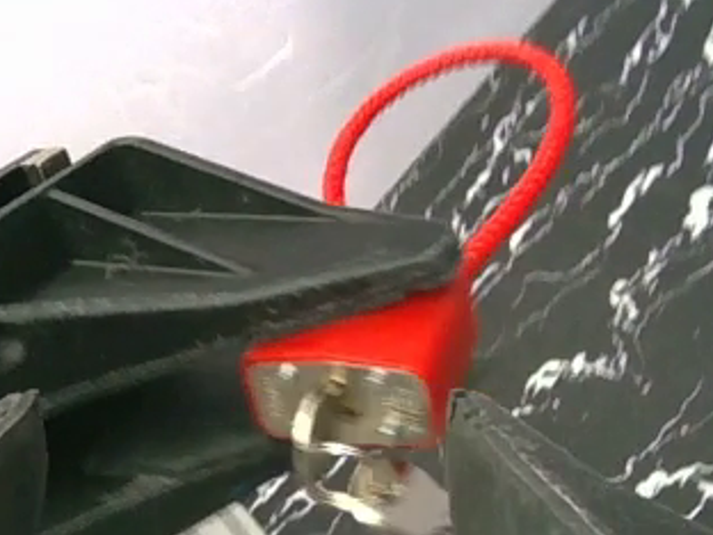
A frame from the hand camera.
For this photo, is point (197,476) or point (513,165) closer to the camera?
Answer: point (197,476)
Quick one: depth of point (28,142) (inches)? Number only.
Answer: 27.8
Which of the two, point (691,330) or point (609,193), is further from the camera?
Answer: point (609,193)
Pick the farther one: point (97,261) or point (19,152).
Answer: point (19,152)
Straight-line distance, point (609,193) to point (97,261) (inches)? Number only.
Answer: 22.5
